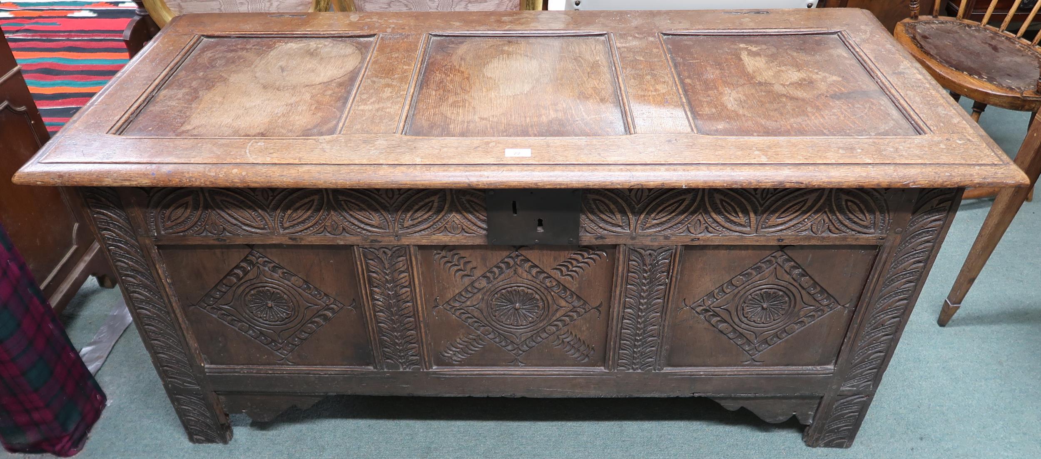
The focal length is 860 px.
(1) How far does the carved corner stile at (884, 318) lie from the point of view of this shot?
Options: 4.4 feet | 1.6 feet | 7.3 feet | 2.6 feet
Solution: 4.4 feet
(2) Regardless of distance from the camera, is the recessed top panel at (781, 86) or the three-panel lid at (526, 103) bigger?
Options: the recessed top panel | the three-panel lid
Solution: the three-panel lid
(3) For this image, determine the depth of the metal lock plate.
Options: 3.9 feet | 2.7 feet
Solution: 3.9 feet
